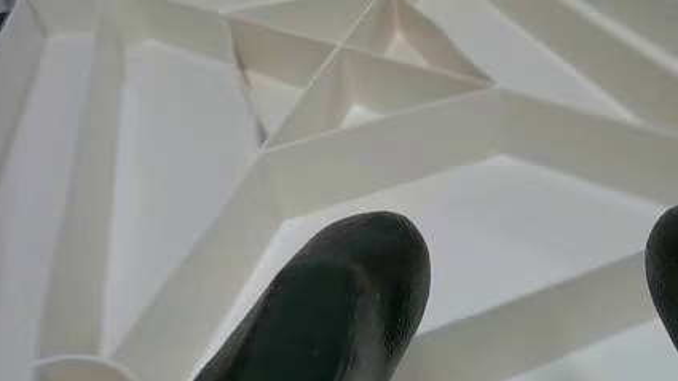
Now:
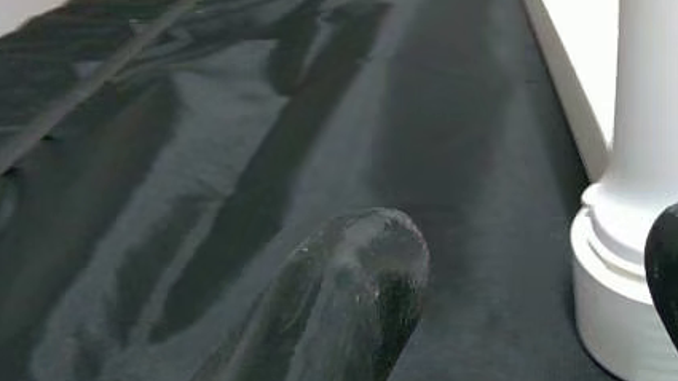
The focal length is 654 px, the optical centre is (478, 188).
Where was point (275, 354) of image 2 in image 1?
on the gripper
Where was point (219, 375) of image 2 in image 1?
on the gripper
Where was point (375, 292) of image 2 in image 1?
on the gripper
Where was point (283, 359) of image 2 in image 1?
on the gripper
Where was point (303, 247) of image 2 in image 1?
on the gripper
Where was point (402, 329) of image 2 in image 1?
on the gripper
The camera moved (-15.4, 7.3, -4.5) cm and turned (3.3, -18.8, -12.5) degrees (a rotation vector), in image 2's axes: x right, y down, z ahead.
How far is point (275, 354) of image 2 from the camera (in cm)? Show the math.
Match in image 1: it moves with the camera, so can't triangulate
Depth by eye ≈ 6.2 cm
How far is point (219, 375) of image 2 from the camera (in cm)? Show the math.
Match in image 1: it moves with the camera, so can't triangulate
Depth by eye ≈ 6.2 cm
